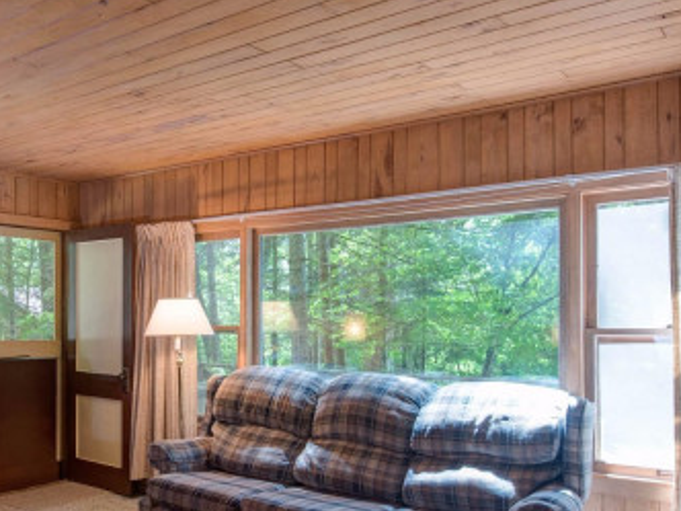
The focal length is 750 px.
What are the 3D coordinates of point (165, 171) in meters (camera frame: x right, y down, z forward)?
(-1.33, -0.63, 5.59)

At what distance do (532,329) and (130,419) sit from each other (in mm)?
2857

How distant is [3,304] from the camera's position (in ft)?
17.5

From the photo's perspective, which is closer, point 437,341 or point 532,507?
point 532,507

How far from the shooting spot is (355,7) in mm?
2865

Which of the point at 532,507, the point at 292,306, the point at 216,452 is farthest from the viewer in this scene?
the point at 292,306

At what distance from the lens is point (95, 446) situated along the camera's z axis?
5598mm

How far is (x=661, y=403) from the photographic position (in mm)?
4036

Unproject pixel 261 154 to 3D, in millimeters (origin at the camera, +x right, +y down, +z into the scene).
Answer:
(-563, -673, 5195)

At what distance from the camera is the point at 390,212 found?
4731 mm

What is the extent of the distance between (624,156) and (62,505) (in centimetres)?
399

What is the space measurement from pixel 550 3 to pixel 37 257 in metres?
4.20

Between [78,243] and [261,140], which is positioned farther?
[78,243]

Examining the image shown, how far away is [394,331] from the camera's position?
15.4 ft

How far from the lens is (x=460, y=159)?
4.52m

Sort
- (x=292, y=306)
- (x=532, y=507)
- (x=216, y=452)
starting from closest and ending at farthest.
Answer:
1. (x=532, y=507)
2. (x=216, y=452)
3. (x=292, y=306)

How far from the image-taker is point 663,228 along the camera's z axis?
4.09 m

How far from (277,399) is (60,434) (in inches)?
92.5

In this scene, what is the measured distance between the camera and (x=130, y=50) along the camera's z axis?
3.09 meters

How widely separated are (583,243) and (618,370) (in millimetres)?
656

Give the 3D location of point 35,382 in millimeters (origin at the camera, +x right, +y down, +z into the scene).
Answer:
(-2395, 999, 5531)

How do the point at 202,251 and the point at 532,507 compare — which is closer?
the point at 532,507

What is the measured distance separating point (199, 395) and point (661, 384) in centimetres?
288
